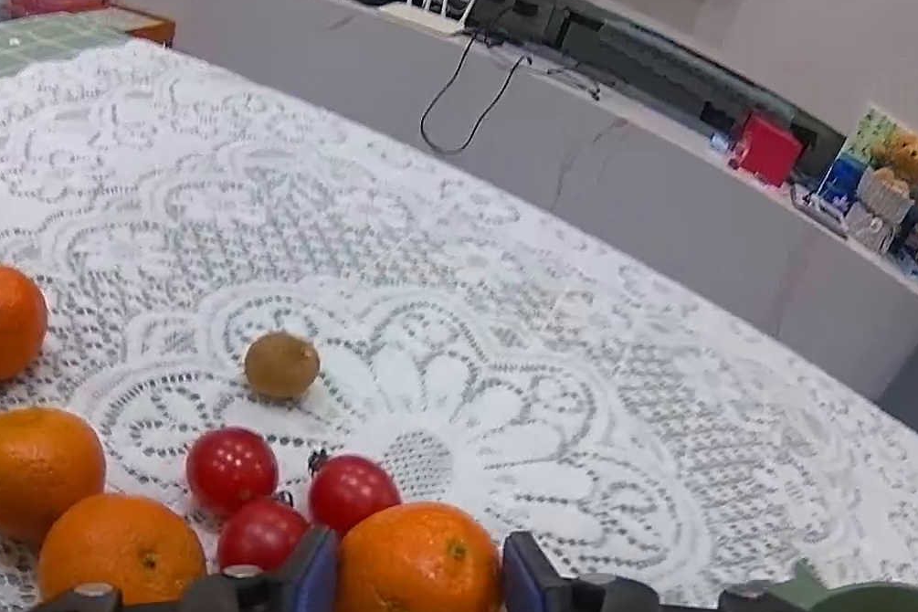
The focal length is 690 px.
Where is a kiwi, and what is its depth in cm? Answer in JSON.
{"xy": [282, 364], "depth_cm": 25.3}
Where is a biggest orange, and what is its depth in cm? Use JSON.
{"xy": [419, 596], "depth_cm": 13.9}
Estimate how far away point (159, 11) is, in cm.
167.0
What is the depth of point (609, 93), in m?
1.494
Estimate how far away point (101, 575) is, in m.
0.147
